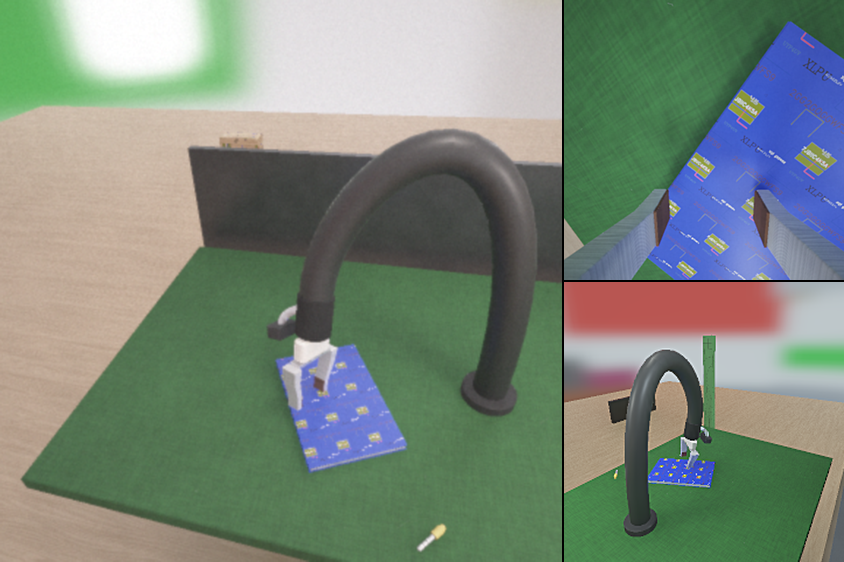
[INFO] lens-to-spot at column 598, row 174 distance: 6.5 inches
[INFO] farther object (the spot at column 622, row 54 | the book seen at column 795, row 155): the spot at column 622, row 54
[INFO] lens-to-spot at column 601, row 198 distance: 6.9 inches
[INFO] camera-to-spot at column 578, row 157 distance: 6.6 inches
